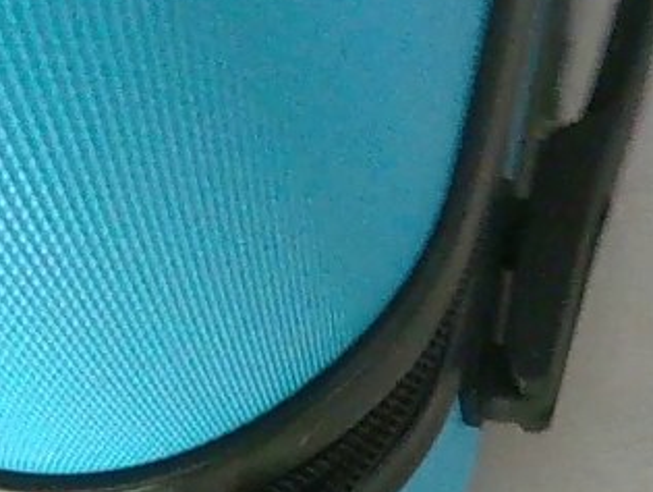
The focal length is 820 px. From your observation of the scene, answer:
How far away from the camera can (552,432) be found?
0.211 metres

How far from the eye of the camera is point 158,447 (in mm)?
92

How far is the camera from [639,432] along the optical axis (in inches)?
8.14

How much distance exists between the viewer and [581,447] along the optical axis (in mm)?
207

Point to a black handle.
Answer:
(571, 189)

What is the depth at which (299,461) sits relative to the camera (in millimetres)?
100

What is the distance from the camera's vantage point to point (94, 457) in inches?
3.59

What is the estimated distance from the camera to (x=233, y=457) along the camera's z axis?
0.094 meters
